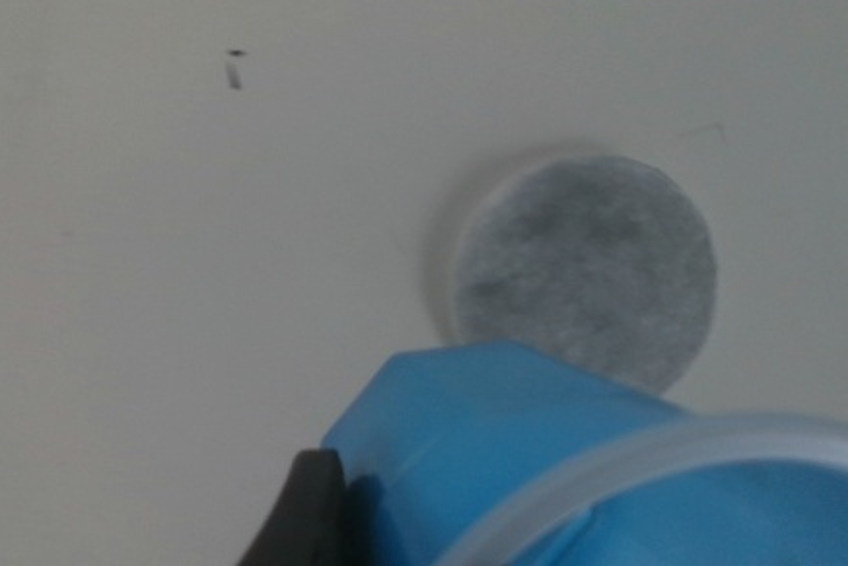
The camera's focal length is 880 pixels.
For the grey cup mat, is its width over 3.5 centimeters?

Yes.

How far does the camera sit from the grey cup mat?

29.0 centimeters.

